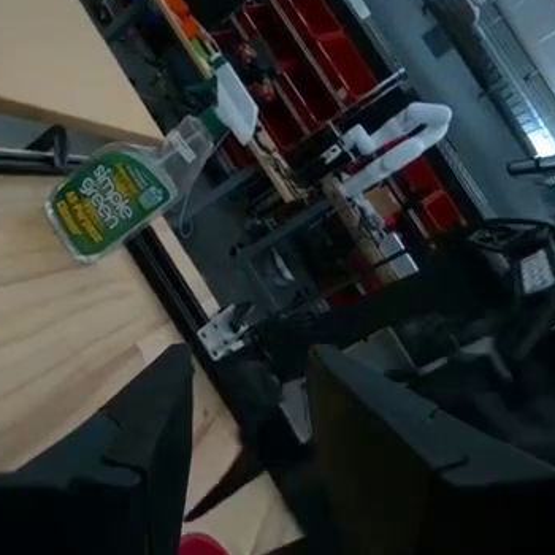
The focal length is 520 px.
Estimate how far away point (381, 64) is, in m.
3.56
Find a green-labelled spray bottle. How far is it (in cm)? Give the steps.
Location: (133, 179)
Endpoints: (62, 236), (246, 90)
Size in pixels = sqrt((246 - 62)**2 + (236 - 90)**2) = 235 px
True size ~ 26.8 cm
Depth = focal length * true size / size in pixels = 520 * 26.8 / 235 = 59.3 cm
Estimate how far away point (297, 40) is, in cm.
346.1
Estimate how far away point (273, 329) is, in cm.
70.3
